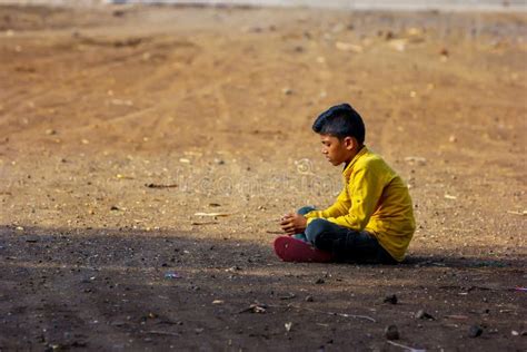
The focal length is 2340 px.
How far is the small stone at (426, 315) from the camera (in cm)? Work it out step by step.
Edge pixels: (414, 316), (435, 318)
Actual size ≈ 11.1 cm
Size in the image = √((435 - 414)² + (318 - 316)²) = 21 px
Distance = focal length · actual size / size in the image = 2340 · 11.1 / 21 = 1236.9 cm
